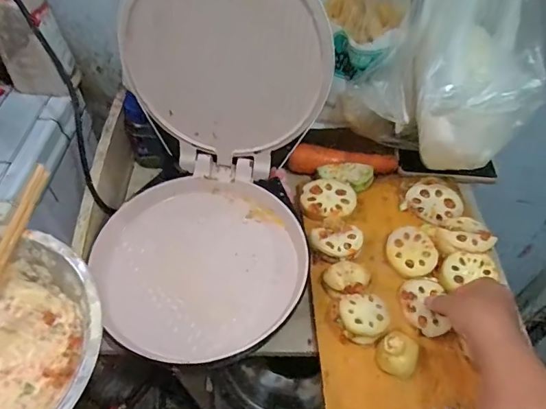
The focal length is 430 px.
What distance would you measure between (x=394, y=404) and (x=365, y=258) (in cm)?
19.1

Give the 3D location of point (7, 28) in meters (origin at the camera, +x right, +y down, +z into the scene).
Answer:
(-0.380, -0.252, 0.614)

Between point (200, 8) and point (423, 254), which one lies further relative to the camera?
point (423, 254)

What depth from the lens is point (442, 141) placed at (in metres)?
0.55

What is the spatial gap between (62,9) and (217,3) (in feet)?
1.01

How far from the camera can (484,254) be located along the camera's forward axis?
0.56 metres

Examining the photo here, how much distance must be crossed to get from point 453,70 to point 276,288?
362 mm

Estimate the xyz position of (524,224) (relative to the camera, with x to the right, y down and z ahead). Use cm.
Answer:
(57.2, 4.4, 97.6)

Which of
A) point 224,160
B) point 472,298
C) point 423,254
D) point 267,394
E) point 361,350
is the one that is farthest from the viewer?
point 267,394

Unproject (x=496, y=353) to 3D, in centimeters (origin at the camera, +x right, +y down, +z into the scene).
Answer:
(21.1, 14.0, 40.4)

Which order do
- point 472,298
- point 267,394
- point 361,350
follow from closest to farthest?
point 472,298 → point 361,350 → point 267,394

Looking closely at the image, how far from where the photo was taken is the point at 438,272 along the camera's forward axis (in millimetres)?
574

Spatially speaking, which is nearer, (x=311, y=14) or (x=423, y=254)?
(x=311, y=14)

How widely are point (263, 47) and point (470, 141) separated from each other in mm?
282

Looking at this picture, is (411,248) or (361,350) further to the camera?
(411,248)

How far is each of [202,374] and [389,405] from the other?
1.662 ft

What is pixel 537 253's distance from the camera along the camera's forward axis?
1.01m

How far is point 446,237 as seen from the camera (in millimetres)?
588

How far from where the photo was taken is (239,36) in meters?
0.54

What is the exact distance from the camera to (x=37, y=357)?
38.5 centimetres

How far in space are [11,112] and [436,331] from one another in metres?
0.70

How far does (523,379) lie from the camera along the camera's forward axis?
1.278ft

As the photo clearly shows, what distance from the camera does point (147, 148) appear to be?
0.68 m
